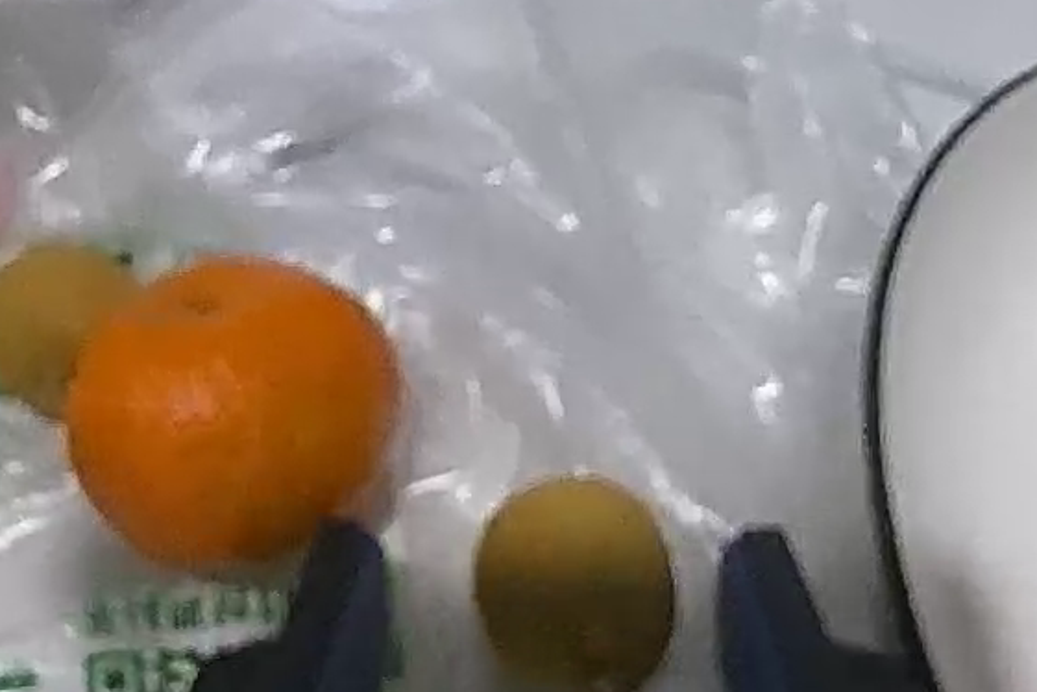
1. After a left-right flip of the image, is the yellow-green fruit seen at [568, 574] to the left or right of the orange seen at [230, 415]?
Left
2. If the yellow-green fruit seen at [568, 574] were exchanged with the orange seen at [230, 415], would the yellow-green fruit seen at [568, 574] have to travel rightward in the camera's view?
No
